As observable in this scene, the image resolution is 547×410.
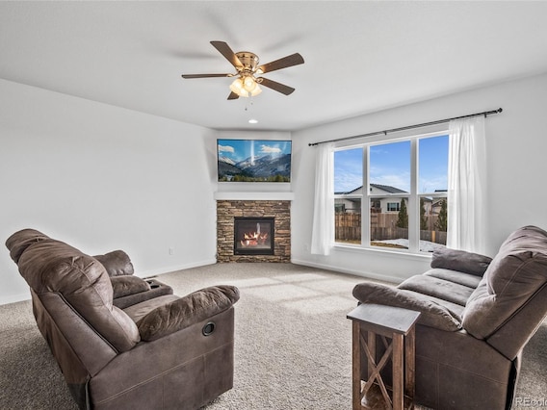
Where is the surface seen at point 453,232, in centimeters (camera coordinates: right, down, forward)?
(230, 35, 370)

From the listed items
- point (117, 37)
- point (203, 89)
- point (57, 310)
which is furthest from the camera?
point (203, 89)

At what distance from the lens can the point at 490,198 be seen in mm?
3524

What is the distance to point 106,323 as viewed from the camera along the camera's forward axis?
1.25 m

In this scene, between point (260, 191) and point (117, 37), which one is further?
point (260, 191)

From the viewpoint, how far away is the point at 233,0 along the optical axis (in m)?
2.02

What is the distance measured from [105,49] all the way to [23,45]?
72 cm

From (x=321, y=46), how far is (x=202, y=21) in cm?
105

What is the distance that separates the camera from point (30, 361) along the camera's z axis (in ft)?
7.06

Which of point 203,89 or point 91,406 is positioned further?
point 203,89

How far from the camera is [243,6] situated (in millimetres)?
2073

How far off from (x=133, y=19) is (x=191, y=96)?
165 centimetres

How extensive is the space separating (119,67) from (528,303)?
3.81m

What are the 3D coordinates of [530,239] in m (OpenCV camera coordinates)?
(1.82, 0.24, 2.06)

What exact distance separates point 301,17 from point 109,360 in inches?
99.2

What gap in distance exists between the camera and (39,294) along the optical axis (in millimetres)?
1093

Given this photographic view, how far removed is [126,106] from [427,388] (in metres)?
4.77

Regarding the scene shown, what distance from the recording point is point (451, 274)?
2.85 meters

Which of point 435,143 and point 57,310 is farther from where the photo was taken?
point 435,143

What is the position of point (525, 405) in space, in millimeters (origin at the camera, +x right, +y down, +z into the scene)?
(1480, 1181, 1707)

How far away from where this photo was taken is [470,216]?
3.57 metres

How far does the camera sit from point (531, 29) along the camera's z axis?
7.83 feet

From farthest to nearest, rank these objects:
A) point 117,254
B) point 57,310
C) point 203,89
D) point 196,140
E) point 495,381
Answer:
point 196,140, point 203,89, point 117,254, point 495,381, point 57,310
